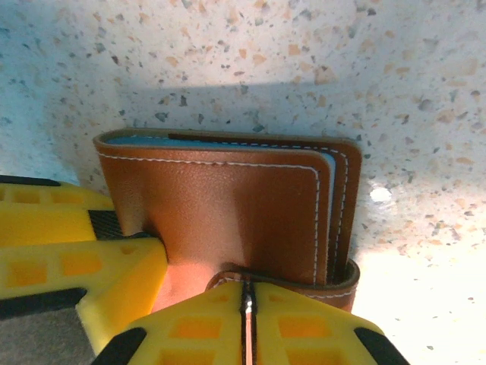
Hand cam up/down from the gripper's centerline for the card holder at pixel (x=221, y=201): up
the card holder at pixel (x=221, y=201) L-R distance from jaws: left by 0.8 centimeters
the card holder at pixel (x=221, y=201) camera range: 8.2 centimeters
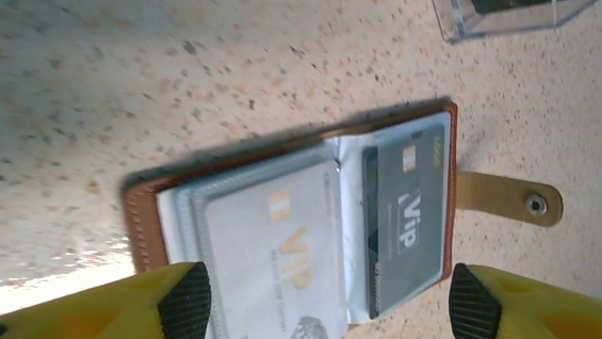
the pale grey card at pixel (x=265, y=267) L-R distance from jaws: left by 2.4 centimeters
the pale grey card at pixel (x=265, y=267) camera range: 15.3 centimeters
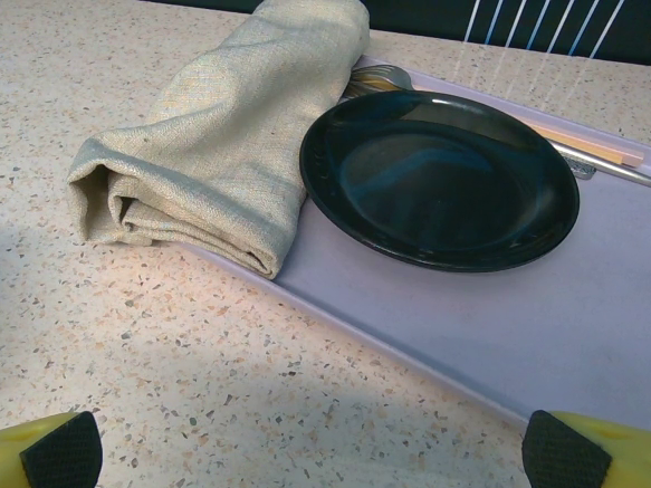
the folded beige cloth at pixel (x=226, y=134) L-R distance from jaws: left by 4.6 centimeters
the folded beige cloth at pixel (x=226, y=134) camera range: 23.9 centimeters
